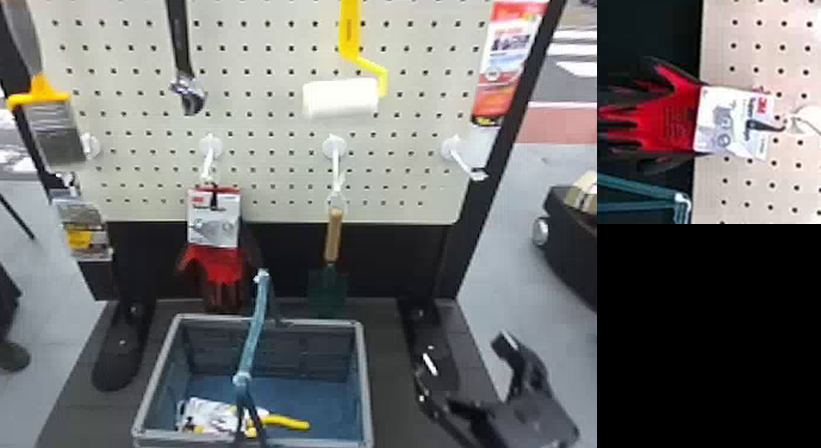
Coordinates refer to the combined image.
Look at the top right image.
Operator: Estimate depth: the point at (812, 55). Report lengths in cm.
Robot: 51.3 centimeters
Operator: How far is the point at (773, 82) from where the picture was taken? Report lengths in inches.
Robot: 20.4 inches
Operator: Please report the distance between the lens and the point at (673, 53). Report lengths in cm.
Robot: 56.7 centimeters
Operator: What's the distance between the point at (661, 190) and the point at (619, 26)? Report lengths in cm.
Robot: 26.4 centimeters
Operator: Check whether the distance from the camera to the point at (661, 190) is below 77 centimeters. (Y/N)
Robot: Y
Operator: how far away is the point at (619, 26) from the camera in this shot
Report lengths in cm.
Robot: 56.4 centimeters
